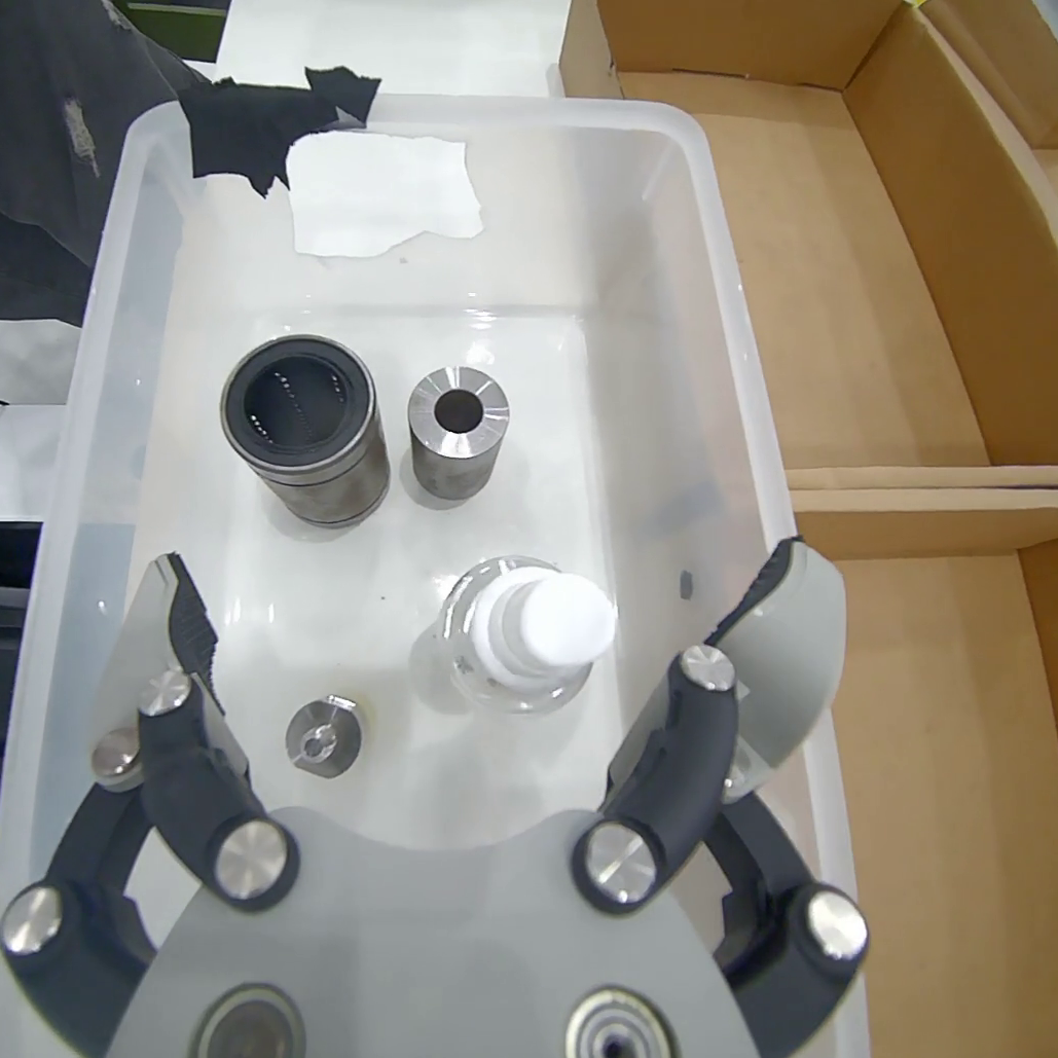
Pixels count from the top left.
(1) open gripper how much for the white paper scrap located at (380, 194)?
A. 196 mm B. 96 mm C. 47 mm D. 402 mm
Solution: C
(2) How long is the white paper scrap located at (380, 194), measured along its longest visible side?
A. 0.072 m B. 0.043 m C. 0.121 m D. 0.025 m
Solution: A
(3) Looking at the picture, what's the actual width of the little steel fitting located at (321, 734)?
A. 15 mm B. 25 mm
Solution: B
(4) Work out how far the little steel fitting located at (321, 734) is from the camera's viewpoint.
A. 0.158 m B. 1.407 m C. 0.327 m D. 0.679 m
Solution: A
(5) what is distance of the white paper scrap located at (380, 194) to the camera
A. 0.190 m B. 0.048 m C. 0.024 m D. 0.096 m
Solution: A
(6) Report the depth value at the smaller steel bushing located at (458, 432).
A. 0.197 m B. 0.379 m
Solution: A
